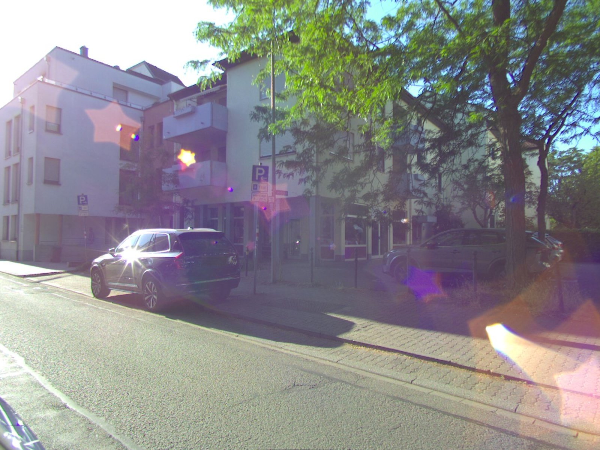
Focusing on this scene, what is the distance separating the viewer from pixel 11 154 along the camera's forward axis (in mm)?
23654

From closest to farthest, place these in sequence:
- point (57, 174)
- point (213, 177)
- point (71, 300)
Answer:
point (71, 300) < point (213, 177) < point (57, 174)

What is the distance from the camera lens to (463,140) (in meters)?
14.4

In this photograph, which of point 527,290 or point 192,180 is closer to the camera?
point 527,290

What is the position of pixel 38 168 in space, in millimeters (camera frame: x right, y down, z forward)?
(-14744, -3083, 20958)

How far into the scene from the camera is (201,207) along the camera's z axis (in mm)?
19916

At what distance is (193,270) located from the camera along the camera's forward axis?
7789 millimetres

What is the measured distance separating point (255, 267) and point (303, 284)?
440cm

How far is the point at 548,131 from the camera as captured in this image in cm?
1296

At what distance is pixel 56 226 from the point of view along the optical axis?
23164mm

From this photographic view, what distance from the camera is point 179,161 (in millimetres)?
18823

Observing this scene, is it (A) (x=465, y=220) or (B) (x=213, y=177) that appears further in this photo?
(A) (x=465, y=220)

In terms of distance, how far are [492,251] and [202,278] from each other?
7054mm

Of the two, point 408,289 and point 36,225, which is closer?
point 408,289

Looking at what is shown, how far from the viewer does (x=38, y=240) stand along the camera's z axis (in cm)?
2106

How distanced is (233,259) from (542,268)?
7.23 meters

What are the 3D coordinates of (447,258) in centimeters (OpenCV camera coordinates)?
(395, 87, 1001)

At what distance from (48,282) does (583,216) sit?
2826 cm

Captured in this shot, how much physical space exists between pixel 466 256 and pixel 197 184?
13035mm

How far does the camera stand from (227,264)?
816 centimetres

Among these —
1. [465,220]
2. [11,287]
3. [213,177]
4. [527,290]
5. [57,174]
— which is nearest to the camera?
[527,290]

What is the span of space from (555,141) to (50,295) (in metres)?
16.9

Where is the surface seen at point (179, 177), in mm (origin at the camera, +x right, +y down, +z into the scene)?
(-6236, -2401, 19331)
